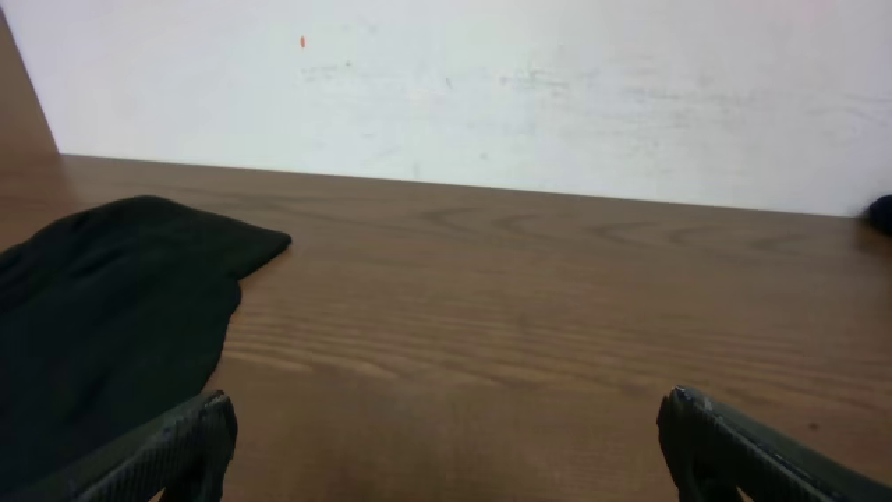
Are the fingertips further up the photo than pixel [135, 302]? No.
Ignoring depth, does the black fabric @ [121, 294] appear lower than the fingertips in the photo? No.
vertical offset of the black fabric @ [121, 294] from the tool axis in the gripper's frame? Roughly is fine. It's 12 centimeters down in the gripper's frame.
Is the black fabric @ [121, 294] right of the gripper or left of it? Easy: left.
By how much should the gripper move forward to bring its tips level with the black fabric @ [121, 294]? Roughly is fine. Close to 24 centimeters.
